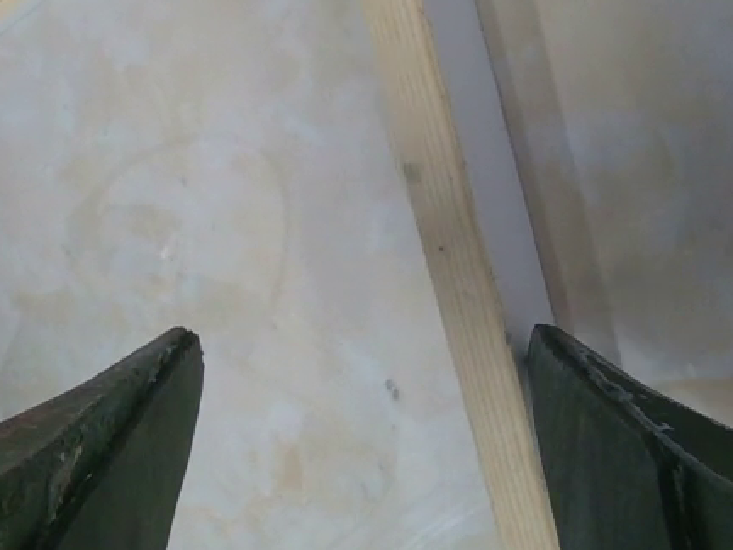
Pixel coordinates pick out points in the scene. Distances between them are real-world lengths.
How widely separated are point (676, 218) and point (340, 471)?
4.92 inches

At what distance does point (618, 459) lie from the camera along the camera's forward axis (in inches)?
3.85

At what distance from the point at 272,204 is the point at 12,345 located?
0.634 ft

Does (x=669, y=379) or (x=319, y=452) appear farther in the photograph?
(x=319, y=452)

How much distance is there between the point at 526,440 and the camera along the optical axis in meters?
0.160

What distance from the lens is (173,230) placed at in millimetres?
239

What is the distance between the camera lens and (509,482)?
0.166 metres

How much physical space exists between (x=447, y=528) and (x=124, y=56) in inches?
6.81

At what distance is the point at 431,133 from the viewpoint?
0.151 meters

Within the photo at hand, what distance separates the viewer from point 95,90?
24.7 cm

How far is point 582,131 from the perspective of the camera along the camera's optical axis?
14.6 cm

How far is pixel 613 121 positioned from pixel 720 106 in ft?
0.065

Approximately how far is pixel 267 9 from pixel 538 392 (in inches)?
4.72

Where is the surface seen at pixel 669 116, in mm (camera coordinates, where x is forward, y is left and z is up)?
(135, -57, 30)

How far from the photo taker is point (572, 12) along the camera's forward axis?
0.141 metres

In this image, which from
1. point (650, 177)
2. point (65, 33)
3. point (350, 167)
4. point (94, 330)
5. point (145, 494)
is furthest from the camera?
point (94, 330)

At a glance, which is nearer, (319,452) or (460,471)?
(460,471)

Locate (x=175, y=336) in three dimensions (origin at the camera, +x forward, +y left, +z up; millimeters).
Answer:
(136, 35, -11)

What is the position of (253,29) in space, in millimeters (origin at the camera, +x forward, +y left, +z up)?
(195, 30, 66)

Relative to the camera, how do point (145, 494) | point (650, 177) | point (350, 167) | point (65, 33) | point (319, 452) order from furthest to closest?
point (65, 33) → point (319, 452) → point (350, 167) → point (650, 177) → point (145, 494)

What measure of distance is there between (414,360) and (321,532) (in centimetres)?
7.7

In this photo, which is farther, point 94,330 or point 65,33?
point 94,330

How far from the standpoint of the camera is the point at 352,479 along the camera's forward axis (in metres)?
0.217
